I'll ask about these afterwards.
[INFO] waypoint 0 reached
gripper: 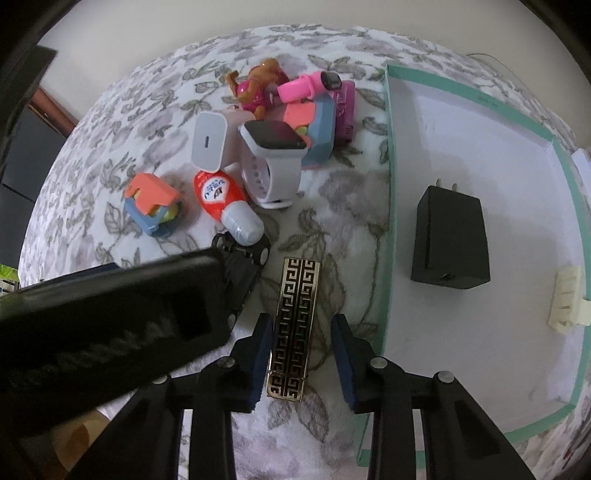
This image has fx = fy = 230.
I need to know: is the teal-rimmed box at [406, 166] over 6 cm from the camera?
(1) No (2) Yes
2
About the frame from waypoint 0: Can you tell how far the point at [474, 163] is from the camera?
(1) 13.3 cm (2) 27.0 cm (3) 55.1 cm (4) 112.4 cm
1
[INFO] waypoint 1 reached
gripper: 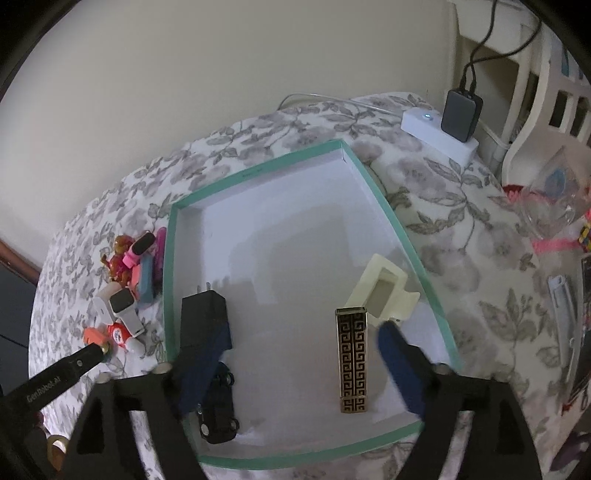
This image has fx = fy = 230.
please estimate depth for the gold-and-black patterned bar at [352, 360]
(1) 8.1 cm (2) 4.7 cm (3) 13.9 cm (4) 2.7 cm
3
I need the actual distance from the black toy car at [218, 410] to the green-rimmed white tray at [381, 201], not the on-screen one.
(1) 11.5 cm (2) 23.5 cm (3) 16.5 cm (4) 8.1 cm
2
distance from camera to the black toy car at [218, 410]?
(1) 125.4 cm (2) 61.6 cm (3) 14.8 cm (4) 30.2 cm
3
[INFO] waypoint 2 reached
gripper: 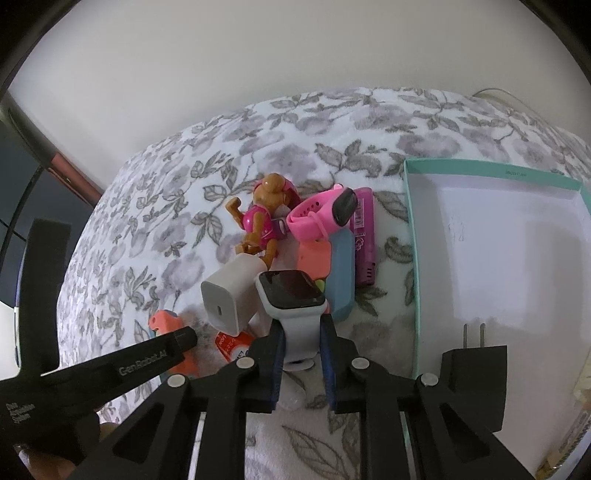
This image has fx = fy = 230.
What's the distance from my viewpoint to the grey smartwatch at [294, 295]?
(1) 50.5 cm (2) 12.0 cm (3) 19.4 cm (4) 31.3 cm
2
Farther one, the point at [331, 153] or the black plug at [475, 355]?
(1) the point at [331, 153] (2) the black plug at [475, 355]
1
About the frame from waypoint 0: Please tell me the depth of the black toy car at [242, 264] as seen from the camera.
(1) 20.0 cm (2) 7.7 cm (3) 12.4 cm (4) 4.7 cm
3
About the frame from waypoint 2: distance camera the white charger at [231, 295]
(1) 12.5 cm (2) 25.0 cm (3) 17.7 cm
1
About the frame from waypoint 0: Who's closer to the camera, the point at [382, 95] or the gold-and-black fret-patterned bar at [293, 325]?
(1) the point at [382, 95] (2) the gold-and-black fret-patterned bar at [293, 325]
2
